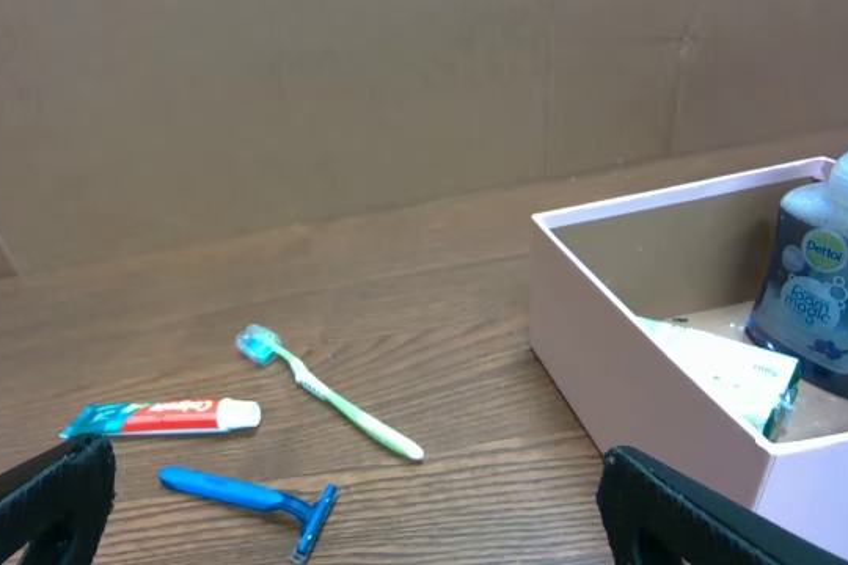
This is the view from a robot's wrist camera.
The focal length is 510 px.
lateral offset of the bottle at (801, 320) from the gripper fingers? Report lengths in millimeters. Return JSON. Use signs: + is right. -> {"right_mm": 253}
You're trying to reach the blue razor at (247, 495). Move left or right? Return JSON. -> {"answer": "left"}
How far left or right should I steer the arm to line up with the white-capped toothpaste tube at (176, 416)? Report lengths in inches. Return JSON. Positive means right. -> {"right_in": -4.7}
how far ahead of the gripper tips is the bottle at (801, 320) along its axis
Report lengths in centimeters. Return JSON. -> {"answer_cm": 17.7}
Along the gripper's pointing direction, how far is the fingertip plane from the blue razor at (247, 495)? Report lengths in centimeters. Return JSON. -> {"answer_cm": 12.8}
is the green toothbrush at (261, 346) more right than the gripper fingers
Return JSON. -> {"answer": false}
